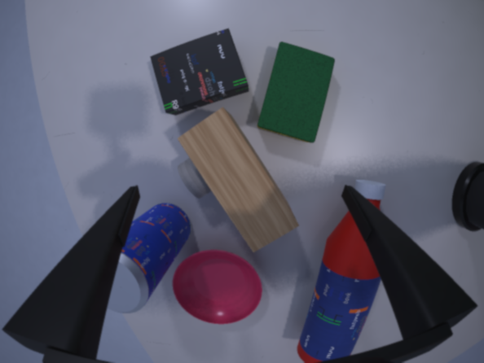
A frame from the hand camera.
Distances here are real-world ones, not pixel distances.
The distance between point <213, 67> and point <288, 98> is 0.073 meters.
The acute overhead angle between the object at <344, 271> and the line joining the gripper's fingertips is 85°.
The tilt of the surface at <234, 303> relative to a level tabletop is 35°.
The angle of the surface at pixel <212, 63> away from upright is 90°.
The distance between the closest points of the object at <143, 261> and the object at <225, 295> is 0.010 meters.
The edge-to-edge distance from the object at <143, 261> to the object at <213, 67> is 0.094 meters.
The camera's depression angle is 80°.
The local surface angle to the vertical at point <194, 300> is 49°.
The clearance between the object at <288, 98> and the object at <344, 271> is 0.055 meters.
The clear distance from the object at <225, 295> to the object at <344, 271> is 0.055 meters.
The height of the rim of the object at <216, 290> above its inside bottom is 0.020 meters.
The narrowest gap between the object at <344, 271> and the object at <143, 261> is 0.140 meters.
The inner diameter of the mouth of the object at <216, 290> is 0.095 meters.
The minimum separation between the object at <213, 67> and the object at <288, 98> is 0.017 meters.
